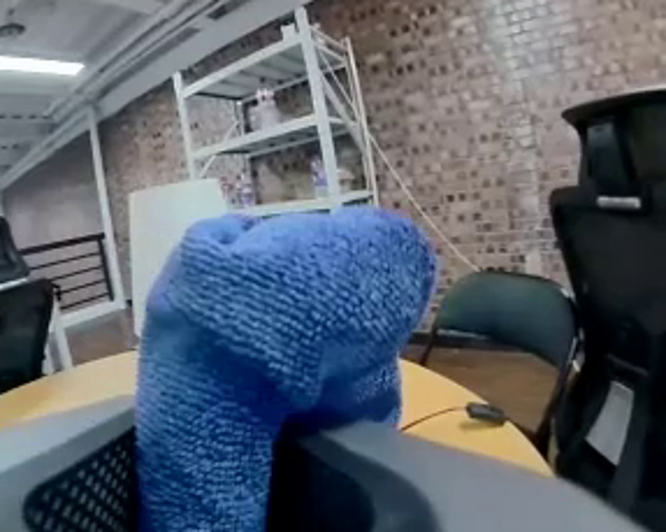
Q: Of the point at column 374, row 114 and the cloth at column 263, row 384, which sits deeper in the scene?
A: The point at column 374, row 114.
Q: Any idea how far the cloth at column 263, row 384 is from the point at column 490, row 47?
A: 2.272 meters.
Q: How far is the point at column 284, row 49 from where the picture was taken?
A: 1.608 meters.
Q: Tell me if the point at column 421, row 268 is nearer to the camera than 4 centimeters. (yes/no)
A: No.
